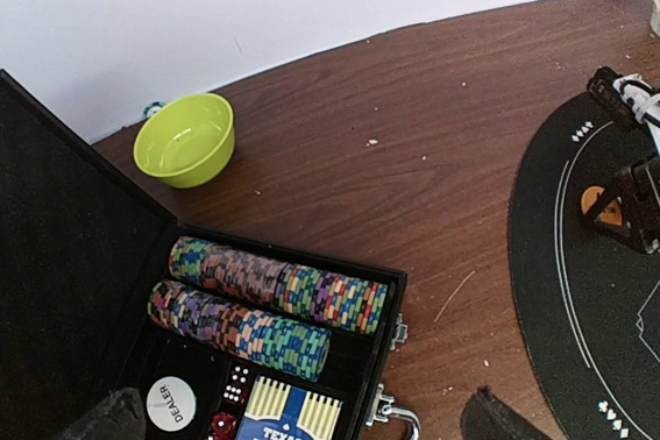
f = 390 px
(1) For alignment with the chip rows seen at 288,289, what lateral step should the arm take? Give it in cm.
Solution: 1 centimetre left
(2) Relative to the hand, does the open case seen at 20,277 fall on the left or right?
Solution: left
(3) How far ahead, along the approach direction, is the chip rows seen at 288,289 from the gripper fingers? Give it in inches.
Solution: 7 inches
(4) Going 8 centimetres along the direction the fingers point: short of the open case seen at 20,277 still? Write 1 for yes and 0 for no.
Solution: 1
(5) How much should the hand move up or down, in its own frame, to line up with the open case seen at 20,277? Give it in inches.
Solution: down by 2 inches
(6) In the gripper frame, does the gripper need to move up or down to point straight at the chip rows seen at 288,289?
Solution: down
